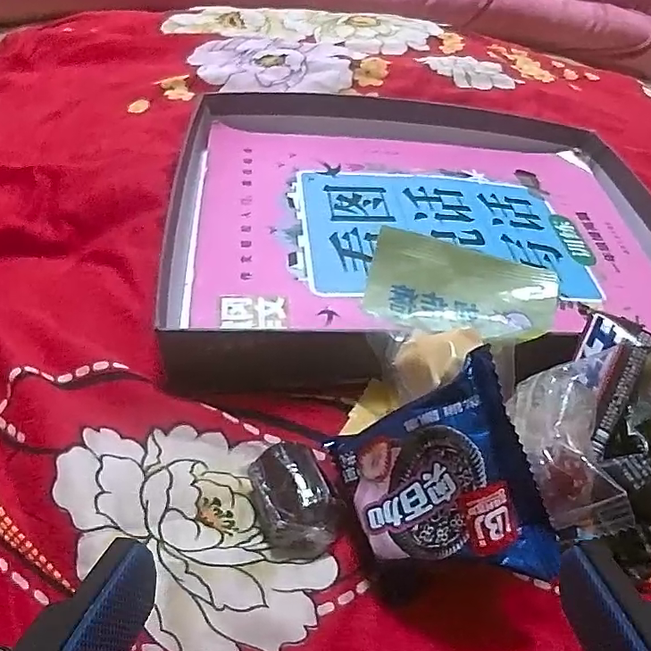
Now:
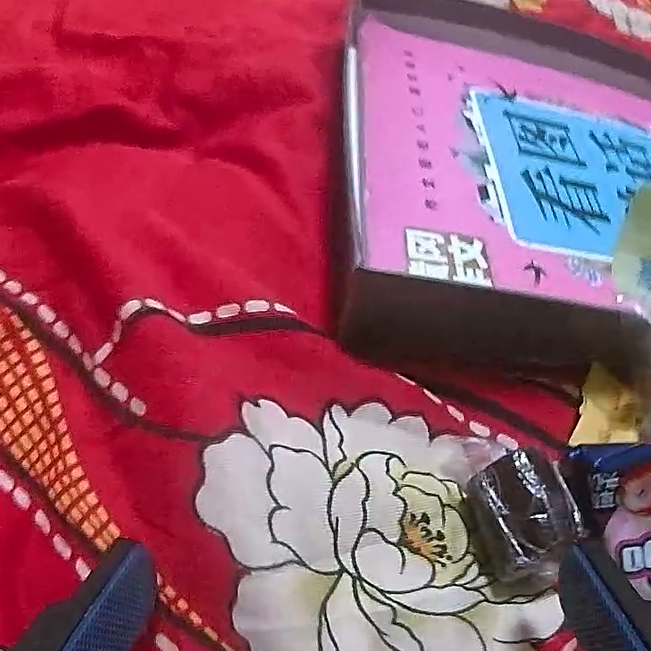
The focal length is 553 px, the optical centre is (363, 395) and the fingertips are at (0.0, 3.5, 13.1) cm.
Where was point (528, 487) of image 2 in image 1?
[284, 469]
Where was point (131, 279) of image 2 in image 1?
[16, 355]
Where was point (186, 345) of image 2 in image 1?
[50, 395]
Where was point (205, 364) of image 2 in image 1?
[63, 407]
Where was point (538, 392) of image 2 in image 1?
[317, 405]
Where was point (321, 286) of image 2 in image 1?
[152, 346]
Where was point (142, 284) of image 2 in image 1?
[24, 358]
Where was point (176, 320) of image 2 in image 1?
[46, 379]
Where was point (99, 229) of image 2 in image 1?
out of view
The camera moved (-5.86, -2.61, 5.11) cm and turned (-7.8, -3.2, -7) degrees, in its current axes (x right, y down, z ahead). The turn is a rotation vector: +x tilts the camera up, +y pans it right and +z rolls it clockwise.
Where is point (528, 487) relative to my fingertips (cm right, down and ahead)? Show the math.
In image 1: (284, 469)
Lens distortion: small
Corrected for the turn = (284, 469) rotated by (7.8, 3.2, 7) degrees = (312, 385)
Parallax in x = 312 - 528 = -216 px
Pixels from centre = 312 - 363 = -51 px
Depth = (focal length * move right - pixels from centre * move ahead) / parallax = (553 * (-5.86) - (-51) * 5.11) / (-216) = (-3240.58 - (-260.61)) / (-216) = -2979.97 / (-216) = 13.8 cm
Right of the camera ~ 4.3 cm
Down from the camera ~ 2.4 cm
From the fingertips = (right, down, depth) - fingertips = (4.3, 2.4, 13.8) - (0.0, 3.5, 13.1) = (4.3, -1.1, 0.7) cm
If I closed now, would that point be between the fingertips? maybe
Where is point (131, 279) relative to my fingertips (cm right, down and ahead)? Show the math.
In image 1: (16, 355)
Lens distortion: too large to triangulate
Estimated depth ~ 14.2 cm
Right of the camera ~ -6.5 cm
Down from the camera ~ -3.2 cm
From the fingertips = (right, down, depth) - fingertips = (-6.5, -3.2, 14.2) - (0.0, 3.5, 13.1) = (-6.5, -6.7, 1.1) cm
If I closed now, would that point be between the fingertips? no
